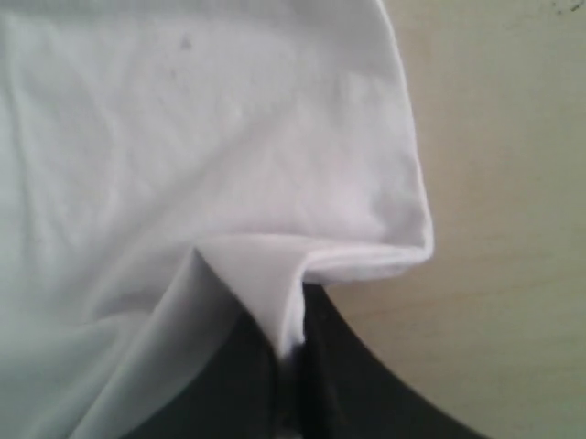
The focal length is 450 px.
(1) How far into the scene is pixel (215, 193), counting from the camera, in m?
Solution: Approx. 0.136 meters.
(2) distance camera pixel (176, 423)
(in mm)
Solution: Approx. 62 millimeters.
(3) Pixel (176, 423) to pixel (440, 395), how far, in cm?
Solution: Approx. 9.1 centimeters.
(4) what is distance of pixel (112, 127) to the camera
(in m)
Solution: Approx. 0.144 meters.
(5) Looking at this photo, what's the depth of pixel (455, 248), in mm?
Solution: Approx. 132 millimeters.
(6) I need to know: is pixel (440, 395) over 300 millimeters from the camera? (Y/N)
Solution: N.
